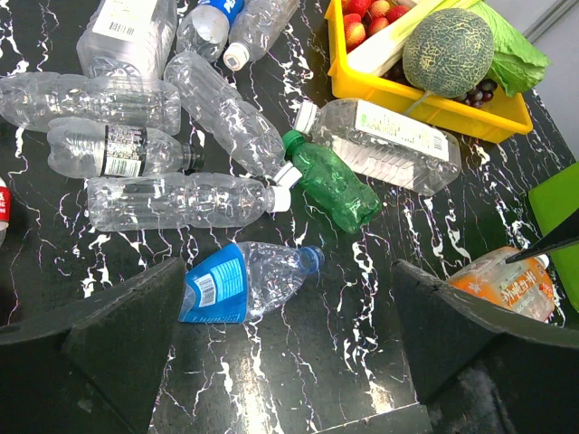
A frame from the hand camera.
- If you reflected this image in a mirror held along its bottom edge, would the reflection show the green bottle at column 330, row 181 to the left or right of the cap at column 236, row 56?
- Right
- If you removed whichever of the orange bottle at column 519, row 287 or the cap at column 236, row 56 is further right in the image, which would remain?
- The cap
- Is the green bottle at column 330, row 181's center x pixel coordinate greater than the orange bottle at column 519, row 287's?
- No
